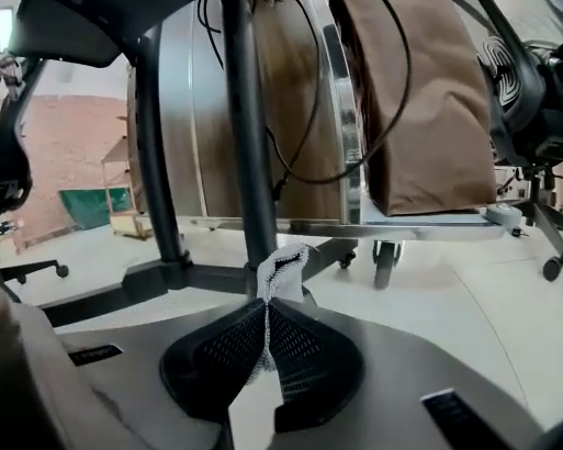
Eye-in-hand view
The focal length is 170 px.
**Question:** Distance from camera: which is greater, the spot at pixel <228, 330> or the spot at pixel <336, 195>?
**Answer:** The spot at pixel <336, 195>

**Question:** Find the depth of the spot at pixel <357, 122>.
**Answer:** 24.3 cm

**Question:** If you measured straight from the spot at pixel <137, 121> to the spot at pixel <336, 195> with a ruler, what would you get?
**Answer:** 40.6 cm

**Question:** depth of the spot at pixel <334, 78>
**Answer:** 22.2 cm

